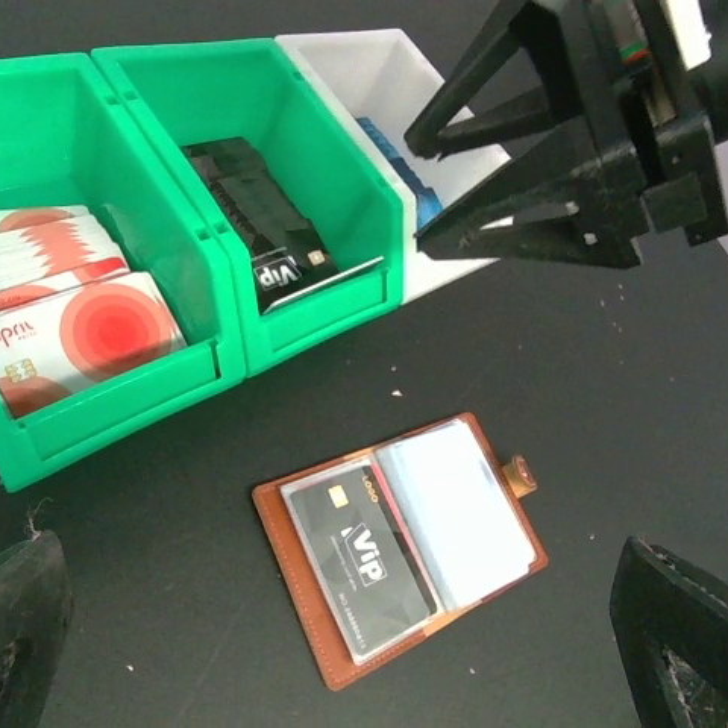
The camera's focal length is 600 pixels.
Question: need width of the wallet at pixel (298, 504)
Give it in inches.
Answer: 3.9

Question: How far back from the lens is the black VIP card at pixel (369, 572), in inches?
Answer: 11.8

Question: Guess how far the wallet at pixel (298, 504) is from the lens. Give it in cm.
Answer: 30.0

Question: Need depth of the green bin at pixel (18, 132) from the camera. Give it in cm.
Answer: 29.2

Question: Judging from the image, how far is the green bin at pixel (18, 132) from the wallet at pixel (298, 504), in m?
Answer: 0.229

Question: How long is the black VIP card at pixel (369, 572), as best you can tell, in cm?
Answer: 8.5

